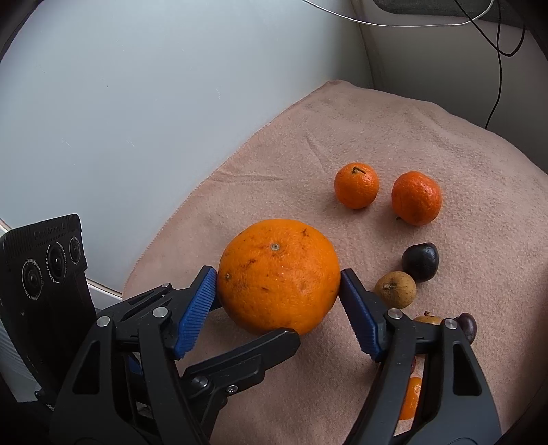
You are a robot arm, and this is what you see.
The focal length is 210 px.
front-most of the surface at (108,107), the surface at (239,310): the surface at (239,310)
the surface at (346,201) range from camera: 15.8cm
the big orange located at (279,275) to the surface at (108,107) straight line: 21.4cm
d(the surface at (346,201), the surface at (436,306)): 10.5cm
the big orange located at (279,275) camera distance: 10.0cm
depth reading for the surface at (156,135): 18.6cm
